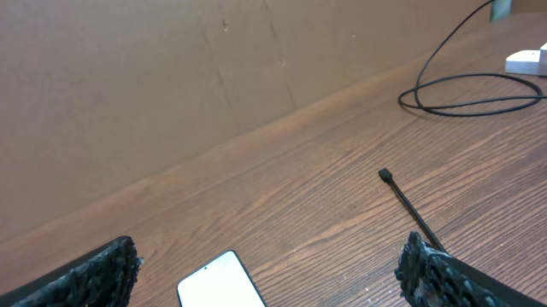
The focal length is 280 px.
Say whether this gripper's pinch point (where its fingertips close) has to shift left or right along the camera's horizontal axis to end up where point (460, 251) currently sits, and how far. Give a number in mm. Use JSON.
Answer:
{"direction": "right", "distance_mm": 174}

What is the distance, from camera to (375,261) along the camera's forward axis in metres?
0.274

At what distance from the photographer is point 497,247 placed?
0.251 metres

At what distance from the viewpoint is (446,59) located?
673mm

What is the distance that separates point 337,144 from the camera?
48.5 cm

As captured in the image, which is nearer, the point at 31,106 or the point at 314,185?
the point at 314,185

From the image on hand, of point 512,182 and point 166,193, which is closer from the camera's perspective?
point 512,182

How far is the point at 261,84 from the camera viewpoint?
631 mm

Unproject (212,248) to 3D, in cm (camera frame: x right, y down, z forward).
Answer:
(-8.0, 12.2, 35.7)

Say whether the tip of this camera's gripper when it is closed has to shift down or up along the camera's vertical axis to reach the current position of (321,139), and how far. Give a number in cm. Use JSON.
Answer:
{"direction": "up", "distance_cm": 6.1}

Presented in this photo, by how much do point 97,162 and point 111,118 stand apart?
3.74 inches

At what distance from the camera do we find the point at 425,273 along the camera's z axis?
3.37 inches

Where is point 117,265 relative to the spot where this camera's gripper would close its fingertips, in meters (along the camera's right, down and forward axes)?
(-0.047, 0.000, -0.012)

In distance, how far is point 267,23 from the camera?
23.27 inches

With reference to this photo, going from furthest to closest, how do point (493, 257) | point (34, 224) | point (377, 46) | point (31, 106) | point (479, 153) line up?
point (377, 46), point (34, 224), point (31, 106), point (479, 153), point (493, 257)

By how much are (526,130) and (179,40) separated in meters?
0.584

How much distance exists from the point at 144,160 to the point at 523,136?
0.649 m

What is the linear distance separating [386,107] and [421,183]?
0.243m

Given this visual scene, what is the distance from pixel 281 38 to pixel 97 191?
51.1 centimetres

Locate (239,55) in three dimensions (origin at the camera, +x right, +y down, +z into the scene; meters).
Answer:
(-0.074, -0.210, 0.592)

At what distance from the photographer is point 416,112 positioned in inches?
19.67

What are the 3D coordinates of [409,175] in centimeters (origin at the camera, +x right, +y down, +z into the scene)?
(17.9, 2.8, 36.5)

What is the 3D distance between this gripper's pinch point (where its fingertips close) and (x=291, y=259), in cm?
22.8

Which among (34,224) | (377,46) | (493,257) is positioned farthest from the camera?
(377,46)

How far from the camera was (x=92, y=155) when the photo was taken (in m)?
0.550

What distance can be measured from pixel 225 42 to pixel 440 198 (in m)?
0.480
